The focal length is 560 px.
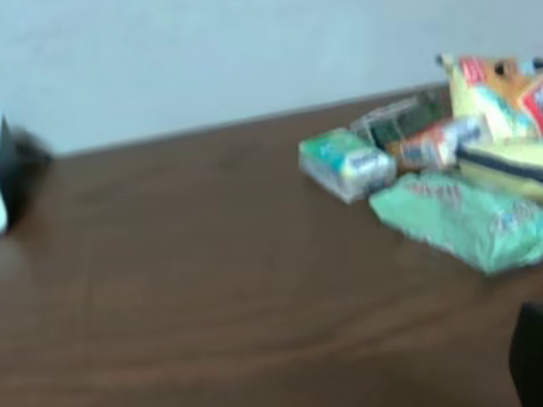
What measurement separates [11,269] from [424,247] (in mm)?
331

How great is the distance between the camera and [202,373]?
0.344 meters

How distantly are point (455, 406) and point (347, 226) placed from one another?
16.8 cm

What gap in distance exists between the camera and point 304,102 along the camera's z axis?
630 millimetres

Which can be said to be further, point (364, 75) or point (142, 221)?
point (364, 75)

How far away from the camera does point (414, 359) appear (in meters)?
0.336

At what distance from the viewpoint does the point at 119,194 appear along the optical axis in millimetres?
535

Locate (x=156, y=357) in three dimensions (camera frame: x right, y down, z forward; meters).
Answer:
(-0.075, 0.098, 0.359)

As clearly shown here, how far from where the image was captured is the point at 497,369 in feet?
1.063

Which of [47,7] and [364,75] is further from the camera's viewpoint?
[364,75]

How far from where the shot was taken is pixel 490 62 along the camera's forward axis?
0.509 metres

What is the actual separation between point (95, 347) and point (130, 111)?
1.019 ft

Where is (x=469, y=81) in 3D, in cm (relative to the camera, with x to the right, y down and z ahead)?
(17.1, -10.7, 50.1)

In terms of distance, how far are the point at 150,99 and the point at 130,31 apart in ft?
0.254

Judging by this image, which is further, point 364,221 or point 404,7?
point 404,7

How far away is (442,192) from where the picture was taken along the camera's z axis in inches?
15.64

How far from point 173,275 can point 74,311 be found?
0.077 metres

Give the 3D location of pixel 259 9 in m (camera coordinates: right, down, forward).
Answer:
(-0.013, -0.201, 0.569)

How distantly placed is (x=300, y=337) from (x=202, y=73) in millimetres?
339

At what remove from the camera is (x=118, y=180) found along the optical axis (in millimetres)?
559

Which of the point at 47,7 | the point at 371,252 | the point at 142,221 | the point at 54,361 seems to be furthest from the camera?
the point at 47,7

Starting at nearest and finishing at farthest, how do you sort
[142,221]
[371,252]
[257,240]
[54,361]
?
[54,361] → [371,252] → [257,240] → [142,221]

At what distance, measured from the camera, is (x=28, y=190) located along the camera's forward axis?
568 mm
